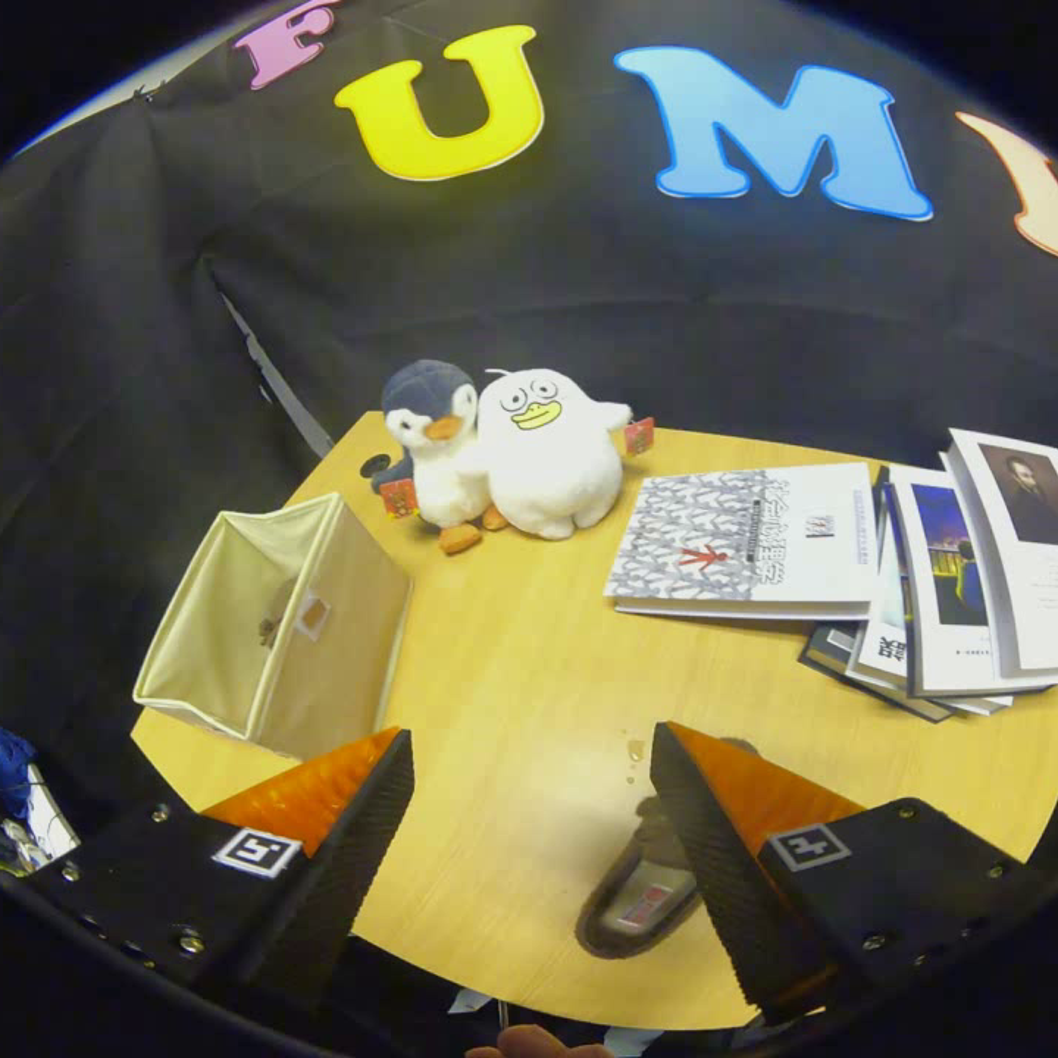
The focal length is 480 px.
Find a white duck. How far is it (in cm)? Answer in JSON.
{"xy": [547, 453], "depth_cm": 46.7}
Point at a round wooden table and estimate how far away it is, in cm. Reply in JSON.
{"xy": [535, 661], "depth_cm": 45.9}
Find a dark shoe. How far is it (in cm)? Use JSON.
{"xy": [641, 897], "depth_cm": 26.6}
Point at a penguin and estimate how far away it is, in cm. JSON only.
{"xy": [437, 448], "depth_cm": 48.5}
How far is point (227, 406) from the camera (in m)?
0.863
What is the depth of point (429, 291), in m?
0.648
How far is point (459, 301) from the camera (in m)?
0.651
